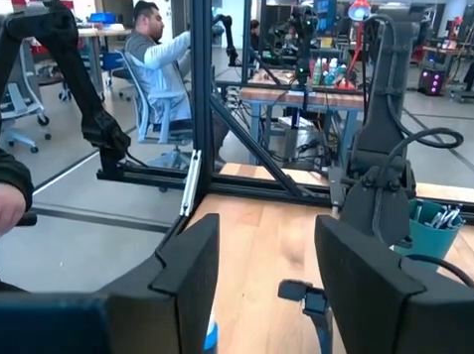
How far ahead of the fingertips is the teal cup at pixel column 433, row 240, measured along the gripper's pointing direction?
Looks like 0.301 metres.
How far does the teal cup at pixel column 433, row 240 sit to either side of the jaws?
0.265 metres to the right, more or less.
